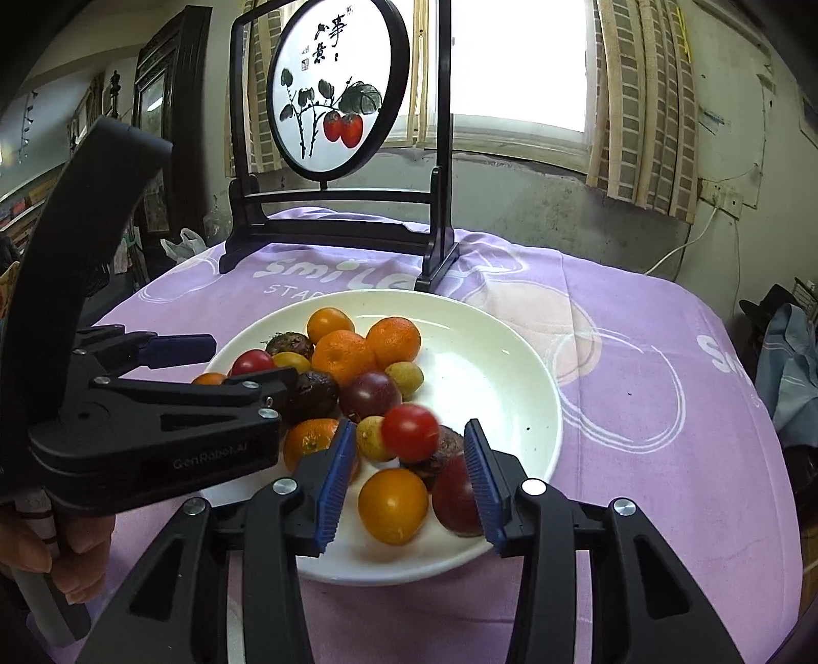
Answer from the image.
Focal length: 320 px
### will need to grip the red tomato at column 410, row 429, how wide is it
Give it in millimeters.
30 millimeters

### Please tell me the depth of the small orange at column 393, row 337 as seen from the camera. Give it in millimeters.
234 millimeters

